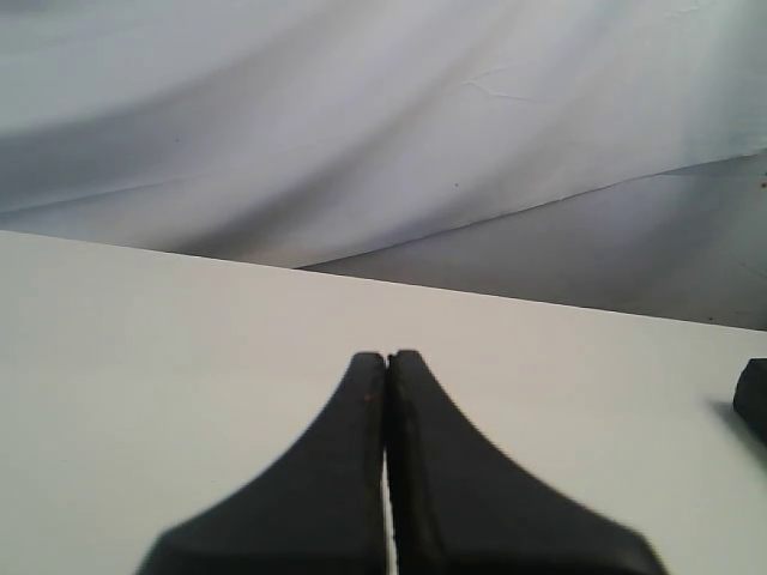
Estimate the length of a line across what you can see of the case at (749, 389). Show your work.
Actual size: about 6.3 cm
Edge pixels: (749, 359), (749, 430)
Size in the image = 430 - 359 = 71 px
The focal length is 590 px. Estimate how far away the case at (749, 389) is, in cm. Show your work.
Distance = focal length * actual size / size in the image = 590 * 6.3 / 71 = 52.4 cm
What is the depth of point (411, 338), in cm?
57.9
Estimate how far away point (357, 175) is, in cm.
87.2
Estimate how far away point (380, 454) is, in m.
0.081
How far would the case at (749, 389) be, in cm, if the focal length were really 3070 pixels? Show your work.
Distance = focal length * actual size / size in the image = 3070 * 6.3 / 71 = 272.4 cm
